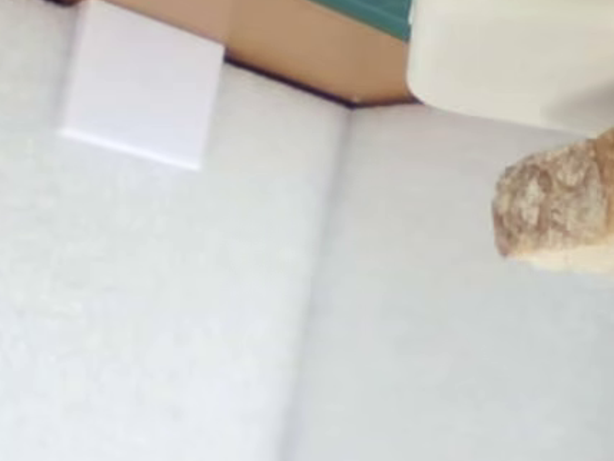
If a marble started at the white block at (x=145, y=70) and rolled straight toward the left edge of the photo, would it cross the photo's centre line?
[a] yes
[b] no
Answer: b
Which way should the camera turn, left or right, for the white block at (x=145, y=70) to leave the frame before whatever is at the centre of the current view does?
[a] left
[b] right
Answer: b
